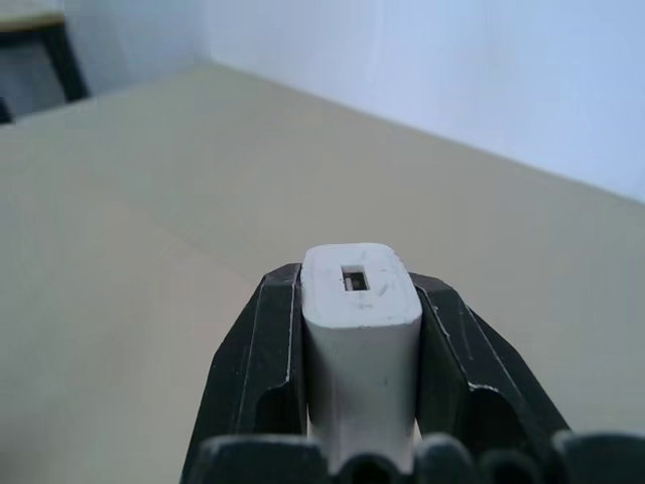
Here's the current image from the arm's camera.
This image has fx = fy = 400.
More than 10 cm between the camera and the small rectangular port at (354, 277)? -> No.
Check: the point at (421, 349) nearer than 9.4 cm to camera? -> Yes.
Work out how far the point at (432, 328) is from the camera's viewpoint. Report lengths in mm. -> Approximately 69 mm.
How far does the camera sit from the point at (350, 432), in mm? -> Approximately 77 mm.
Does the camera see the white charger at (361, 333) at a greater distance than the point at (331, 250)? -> No.
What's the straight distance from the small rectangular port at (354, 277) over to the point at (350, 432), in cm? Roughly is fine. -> Approximately 3 cm.
